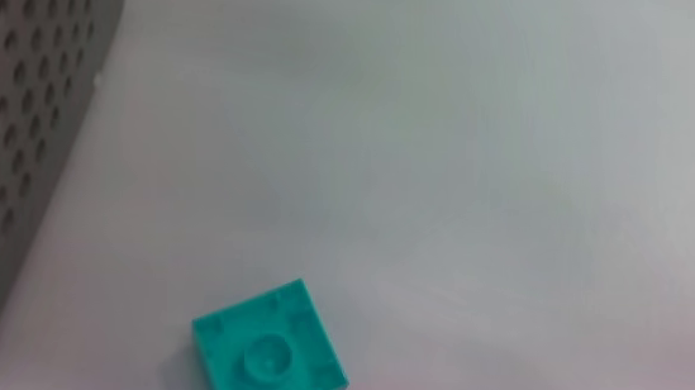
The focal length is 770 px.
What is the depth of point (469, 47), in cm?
28.9
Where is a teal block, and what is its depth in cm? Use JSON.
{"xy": [271, 353], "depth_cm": 19.9}
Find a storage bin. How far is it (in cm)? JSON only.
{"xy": [39, 9], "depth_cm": 17.2}
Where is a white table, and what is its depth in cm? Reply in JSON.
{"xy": [461, 75], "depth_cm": 28.0}
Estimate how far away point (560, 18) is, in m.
0.31
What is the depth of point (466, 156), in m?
0.26
